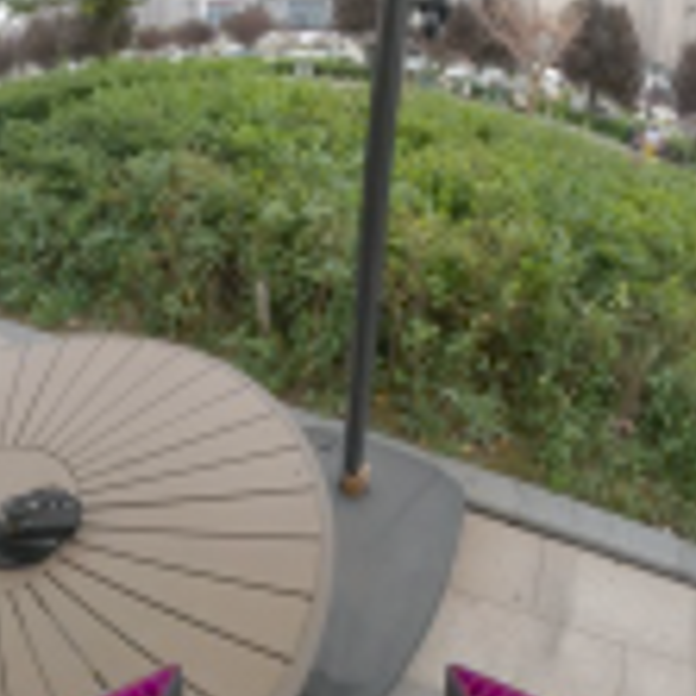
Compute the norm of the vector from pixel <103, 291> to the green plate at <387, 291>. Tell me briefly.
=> I can't tell, because I don't see any green plate.
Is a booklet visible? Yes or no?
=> no
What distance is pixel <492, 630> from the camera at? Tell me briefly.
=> Looks like 1.28m.
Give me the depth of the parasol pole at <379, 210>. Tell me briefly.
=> Its depth is about 1.01m.
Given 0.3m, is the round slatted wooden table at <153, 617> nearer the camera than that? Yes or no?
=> no
